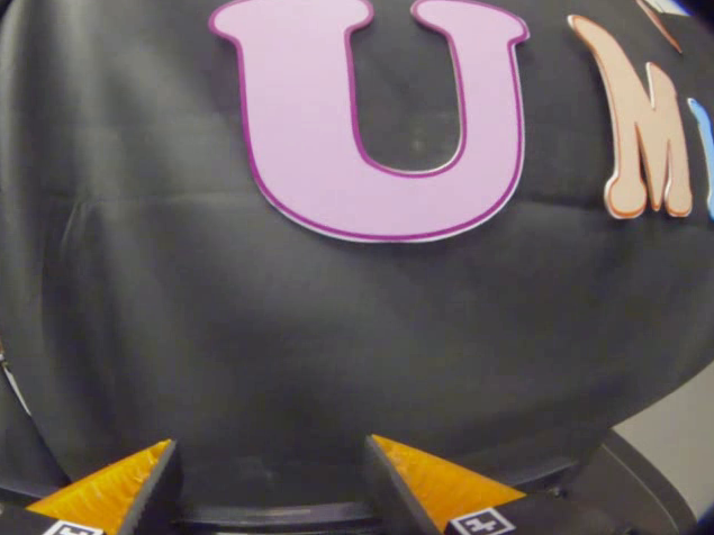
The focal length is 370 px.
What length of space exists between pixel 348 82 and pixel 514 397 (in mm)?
441

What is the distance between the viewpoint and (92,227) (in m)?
0.265

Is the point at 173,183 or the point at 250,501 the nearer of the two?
the point at 173,183

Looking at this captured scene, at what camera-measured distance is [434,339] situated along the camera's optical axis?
380mm

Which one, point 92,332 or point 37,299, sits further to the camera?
point 92,332

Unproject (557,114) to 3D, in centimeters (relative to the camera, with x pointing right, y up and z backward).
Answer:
(21.9, 18.2, -31.1)

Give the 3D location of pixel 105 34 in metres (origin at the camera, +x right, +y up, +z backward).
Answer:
(-0.215, 0.268, -0.219)

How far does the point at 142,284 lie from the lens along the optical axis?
30.0cm

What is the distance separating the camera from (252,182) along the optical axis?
31.2 centimetres

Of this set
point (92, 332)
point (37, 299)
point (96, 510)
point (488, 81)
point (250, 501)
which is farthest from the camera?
point (250, 501)

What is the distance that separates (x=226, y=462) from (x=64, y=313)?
282 millimetres

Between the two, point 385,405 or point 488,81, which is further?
point 385,405

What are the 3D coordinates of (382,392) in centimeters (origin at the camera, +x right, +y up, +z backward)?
(3.3, -15.6, -38.6)

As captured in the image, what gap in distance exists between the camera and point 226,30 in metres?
0.257

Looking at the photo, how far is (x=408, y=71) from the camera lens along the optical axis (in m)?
0.292

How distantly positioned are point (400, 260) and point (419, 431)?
24.2 cm

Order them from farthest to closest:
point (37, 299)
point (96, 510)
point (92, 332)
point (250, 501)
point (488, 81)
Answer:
1. point (250, 501)
2. point (488, 81)
3. point (92, 332)
4. point (37, 299)
5. point (96, 510)

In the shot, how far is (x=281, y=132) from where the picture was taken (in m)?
0.299

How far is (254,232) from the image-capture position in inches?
12.73

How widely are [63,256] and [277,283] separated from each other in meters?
0.199

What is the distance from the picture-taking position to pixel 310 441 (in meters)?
0.387

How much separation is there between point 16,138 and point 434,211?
14.76 inches

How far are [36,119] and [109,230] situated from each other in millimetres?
142
